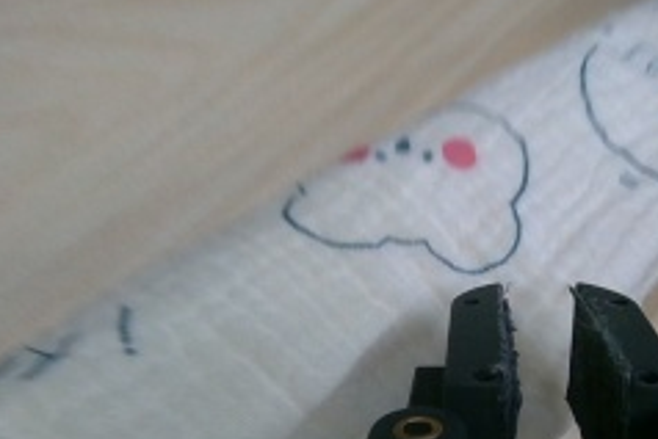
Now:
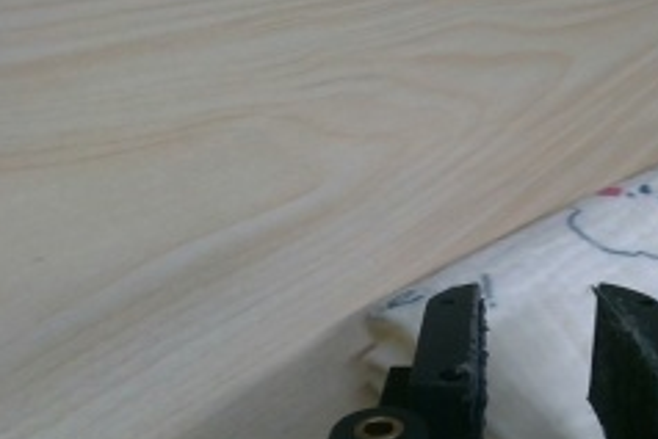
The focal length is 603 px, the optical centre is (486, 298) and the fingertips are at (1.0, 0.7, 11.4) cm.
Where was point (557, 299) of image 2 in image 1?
[242, 321]
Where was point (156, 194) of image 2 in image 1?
out of view
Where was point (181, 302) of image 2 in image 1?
out of view
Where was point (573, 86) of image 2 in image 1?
[342, 15]
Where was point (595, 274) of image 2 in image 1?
[313, 281]
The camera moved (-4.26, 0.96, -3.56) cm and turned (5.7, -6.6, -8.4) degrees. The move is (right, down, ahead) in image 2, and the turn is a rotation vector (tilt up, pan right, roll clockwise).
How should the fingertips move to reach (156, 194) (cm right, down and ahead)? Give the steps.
In image 1: out of view, so can't triangulate
Estimated depth ≈ 13.5 cm
Right of the camera = (x - centre x) · depth / focal length = (156 - 486) · 13.5 / 603 = -7.4 cm
Down from the camera = (y - centre y) · depth / focal length = (194 - 298) · 13.5 / 603 = -2.3 cm
From the fingertips = (right, down, depth) - fingertips = (-7.4, -2.3, 13.5) - (1.0, 0.7, 11.4) = (-8.4, -3.0, 2.1) cm
Is that point where the fingertips would close? no
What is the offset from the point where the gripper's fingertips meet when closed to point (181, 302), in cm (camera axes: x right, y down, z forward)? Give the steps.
In image 1: out of view, so can't triangulate
Estimated depth ≈ 12.5 cm
Right of the camera = (x - centre x) · depth / focal length = (181 - 486) · 12.5 / 603 = -6.3 cm
Down from the camera = (y - centre y) · depth / focal length = (302 - 298) · 12.5 / 603 = 0.1 cm
From the fingertips = (right, down, depth) - fingertips = (-6.3, 0.1, 12.5) - (1.0, 0.7, 11.4) = (-7.3, -0.6, 1.1) cm
Is that point where the fingertips would close? no
